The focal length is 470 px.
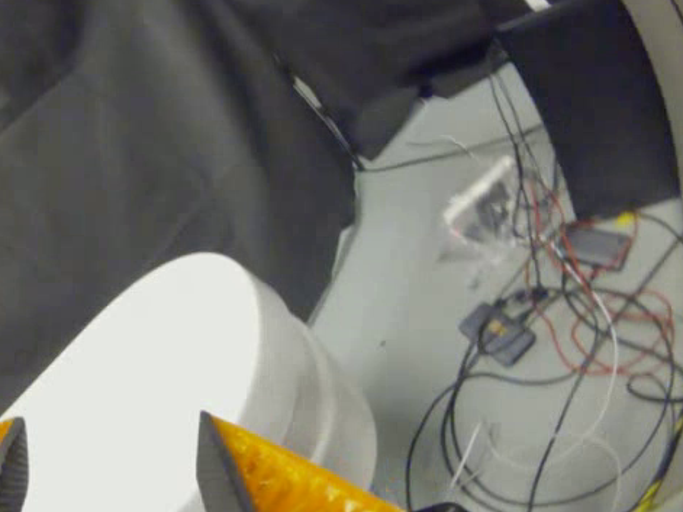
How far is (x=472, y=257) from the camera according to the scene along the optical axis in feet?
2.439

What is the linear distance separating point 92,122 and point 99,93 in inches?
2.67

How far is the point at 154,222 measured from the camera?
0.755 meters

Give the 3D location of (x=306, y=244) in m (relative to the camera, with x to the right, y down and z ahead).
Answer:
(-0.068, -0.026, 0.931)

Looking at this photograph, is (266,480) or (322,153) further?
(322,153)

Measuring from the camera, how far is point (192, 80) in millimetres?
785

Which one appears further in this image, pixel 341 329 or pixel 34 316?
pixel 341 329

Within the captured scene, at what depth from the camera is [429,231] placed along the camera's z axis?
2.815 feet

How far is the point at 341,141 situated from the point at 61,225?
676 millimetres

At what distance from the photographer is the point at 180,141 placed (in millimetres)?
794

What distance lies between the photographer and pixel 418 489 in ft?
1.644

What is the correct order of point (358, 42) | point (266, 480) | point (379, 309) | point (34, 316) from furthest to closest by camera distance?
point (358, 42) > point (379, 309) > point (34, 316) > point (266, 480)

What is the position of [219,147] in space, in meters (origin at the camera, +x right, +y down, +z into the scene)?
(-0.212, -0.227, 0.823)

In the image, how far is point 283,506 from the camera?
98mm

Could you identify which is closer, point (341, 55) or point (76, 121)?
point (76, 121)

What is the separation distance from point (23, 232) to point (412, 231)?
67.6 cm

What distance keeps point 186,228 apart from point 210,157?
0.516ft

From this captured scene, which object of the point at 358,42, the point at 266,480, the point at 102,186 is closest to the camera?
the point at 266,480

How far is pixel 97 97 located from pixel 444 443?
2.634 ft

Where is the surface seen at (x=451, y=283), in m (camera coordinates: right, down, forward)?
(0.177, 0.047, 0.734)

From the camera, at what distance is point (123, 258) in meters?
0.713

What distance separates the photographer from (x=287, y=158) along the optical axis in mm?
919

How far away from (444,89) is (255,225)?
630 millimetres
